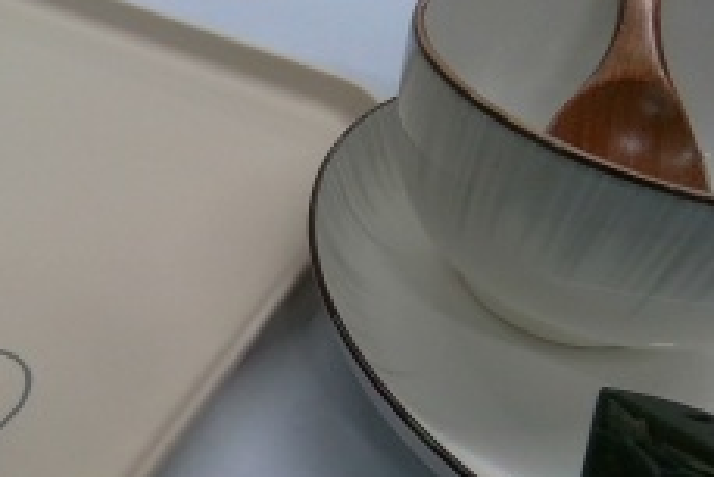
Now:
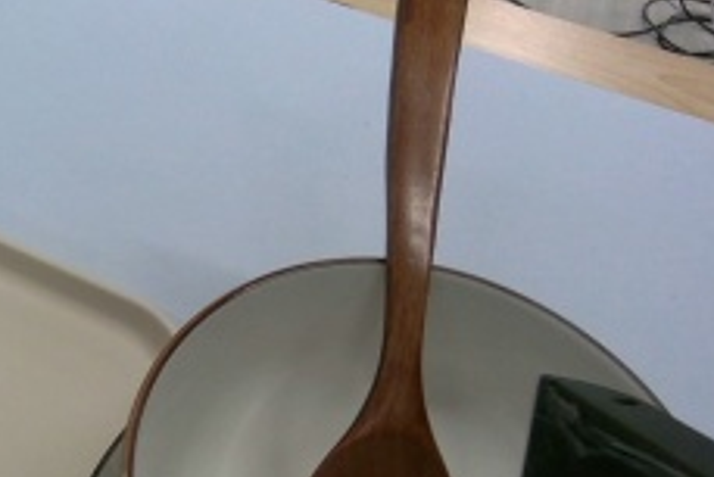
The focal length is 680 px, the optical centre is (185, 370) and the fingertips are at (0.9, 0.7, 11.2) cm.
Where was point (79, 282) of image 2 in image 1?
[274, 63]
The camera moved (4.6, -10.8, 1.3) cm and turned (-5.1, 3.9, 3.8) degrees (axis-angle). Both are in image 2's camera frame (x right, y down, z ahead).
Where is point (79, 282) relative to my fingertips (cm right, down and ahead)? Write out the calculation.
Same point in image 1: (274, 63)
Lens distortion: small
Without the rotation = (274, 63) rotated by (5.1, -3.9, -3.8) degrees = (207, -15)
Parallax in y = -15 - 282 = -297 px
Pixels from centre = -15 - 370 = -385 px
Depth = (focal length * move down - pixels from centre * move ahead) / parallax = (680 * (-10.8) - (-385) * 1.3) / (-297) = (-7344 - (-500.5)) / (-297) = -6843.5 / (-297) = 23.0 cm
Right of the camera = (x - centre x) * depth / focal length = (79 - 185) * 23.0 / 680 = -3.6 cm
Down from the camera = (y - centre y) * depth / focal length = (282 - 370) * 23.0 / 680 = -3.0 cm
From the fingertips = (right, down, depth) - fingertips = (-3.6, -3.0, 23.0) - (0.9, 0.7, 11.2) = (-4.5, -3.7, 11.8) cm
Between the fingers? no
